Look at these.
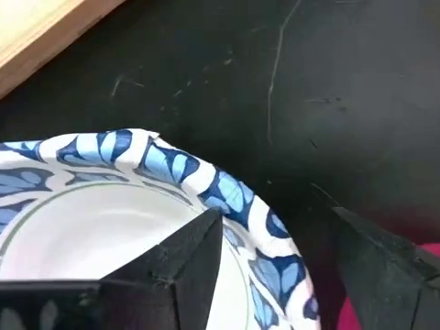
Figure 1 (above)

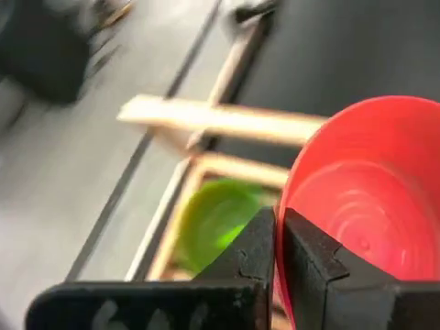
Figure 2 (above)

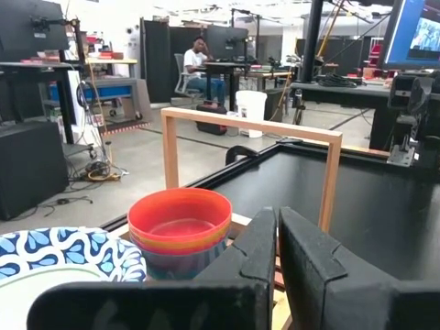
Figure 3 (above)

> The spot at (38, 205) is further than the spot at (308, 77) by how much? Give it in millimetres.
1241 mm
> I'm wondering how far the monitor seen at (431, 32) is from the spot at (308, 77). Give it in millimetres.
454 mm
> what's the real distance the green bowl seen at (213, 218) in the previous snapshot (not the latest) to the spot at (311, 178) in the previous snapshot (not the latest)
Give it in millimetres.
260 mm
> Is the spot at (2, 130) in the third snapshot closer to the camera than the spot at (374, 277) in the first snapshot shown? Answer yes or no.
No
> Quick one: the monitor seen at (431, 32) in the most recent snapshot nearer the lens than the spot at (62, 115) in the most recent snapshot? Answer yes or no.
Yes
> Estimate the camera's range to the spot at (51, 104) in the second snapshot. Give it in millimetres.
2582 mm
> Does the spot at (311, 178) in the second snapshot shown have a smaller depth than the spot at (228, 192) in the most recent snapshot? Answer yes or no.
Yes
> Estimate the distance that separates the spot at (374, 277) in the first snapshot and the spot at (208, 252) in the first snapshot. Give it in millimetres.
44 mm
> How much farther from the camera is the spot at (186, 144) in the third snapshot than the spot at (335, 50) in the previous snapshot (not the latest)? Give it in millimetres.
3623 mm
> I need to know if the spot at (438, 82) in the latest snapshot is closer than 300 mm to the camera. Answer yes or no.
No
